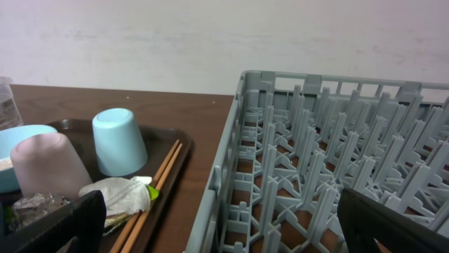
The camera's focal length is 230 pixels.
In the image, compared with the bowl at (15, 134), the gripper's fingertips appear lower.
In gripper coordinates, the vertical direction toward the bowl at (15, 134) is down.
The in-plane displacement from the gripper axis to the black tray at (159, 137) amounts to 12.1 centimeters left and 12.7 centimeters down.
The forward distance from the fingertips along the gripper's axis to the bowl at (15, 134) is 23.9 centimeters.
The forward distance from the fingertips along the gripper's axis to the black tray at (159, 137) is 30.9 centimeters.
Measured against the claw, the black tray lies left.
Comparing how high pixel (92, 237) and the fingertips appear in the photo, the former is lower.
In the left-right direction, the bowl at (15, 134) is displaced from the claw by 32.5 centimeters left.
